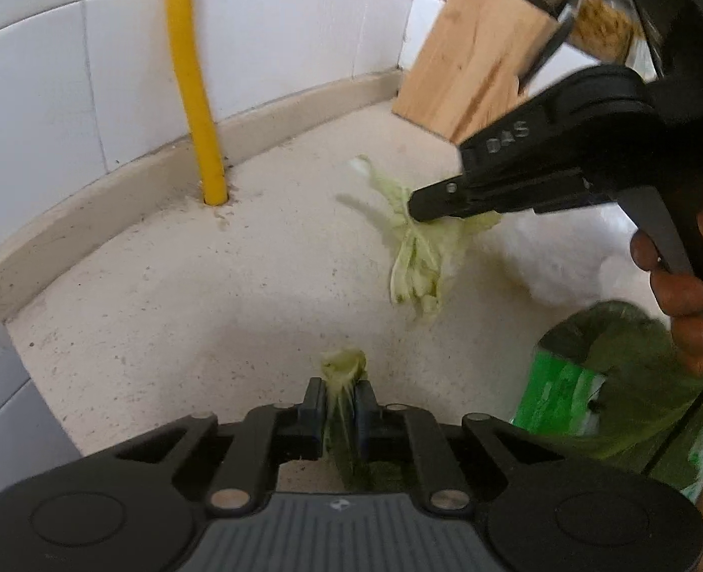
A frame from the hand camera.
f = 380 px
Quick check: how far is the surface at [309, 329] from the surface at [302, 365] (m)? Leave out the unit.

0.024

Does the surface at [154, 558] fall at a range of less than 0.09 meters from the camera?

Yep

What's the depth to the green bag (m)? Leave out the unit.

0.162

So is the small scrap at [341, 369] further from the camera than 0.05 meters, would you say?

Yep

